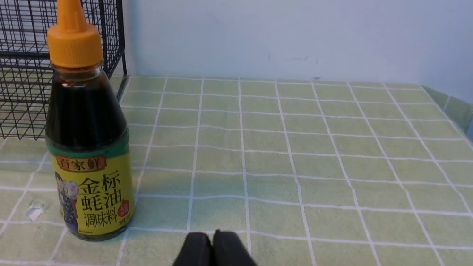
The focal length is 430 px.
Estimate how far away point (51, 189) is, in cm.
36.7
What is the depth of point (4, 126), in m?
0.445
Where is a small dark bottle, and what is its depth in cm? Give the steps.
Location: (86, 129)
Edges: (47, 119), (118, 103)
Apparent size = √((118 - 47)² + (119 - 103)²) = 73 px
Physical size ≈ 4.5 cm
Depth = focal length · physical size / apparent size = 430 · 4.5 / 73 = 26.5 cm
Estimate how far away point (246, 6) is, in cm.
51.8
